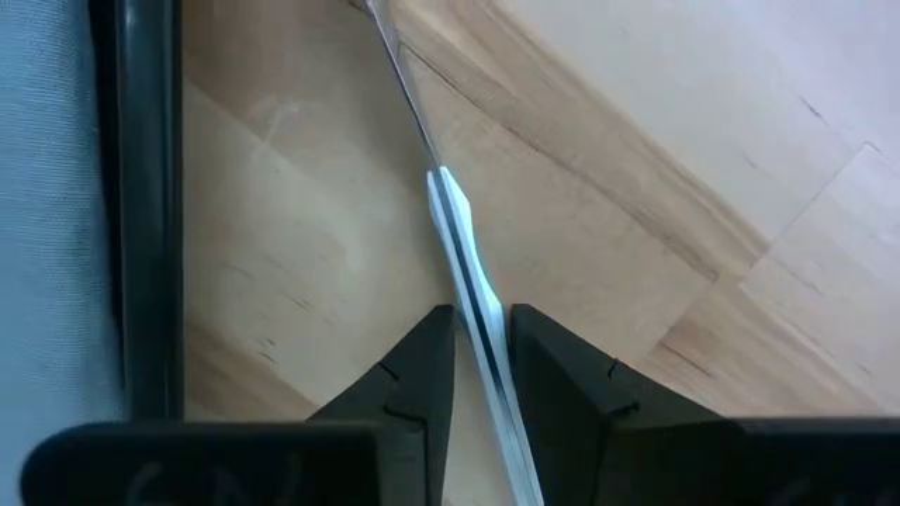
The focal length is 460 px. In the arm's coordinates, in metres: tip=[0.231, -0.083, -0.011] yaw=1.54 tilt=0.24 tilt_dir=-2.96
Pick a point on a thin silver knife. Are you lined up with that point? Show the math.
Thin silver knife: pixel (464, 267)
Spot straight below the gripper: (493, 331)
Error right in the image ≈ -0.007 m
Error up in the image ≈ 0.016 m
Image right, in the arm's axes = (cos(yaw), sin(yaw)) = (cos(1.54), sin(1.54)) = (0.031, 1.000)
Image up, in the arm's axes = (-sin(yaw), cos(yaw)) = (-1.000, 0.031)
Move = error right × image right + error up × image up = -0.007 × (0.031, 1.000) + 0.016 × (-1.000, 0.031) = (-0.016, -0.007) m
Goal = tip + move = (0.231, -0.083) + (-0.016, -0.007) = (0.215, -0.090) m
Distance to move = √((-0.016)² + (-0.007)²) = 0.017 m
Lined up (within 0.02 m)? 0.017 < 0.02, so yes
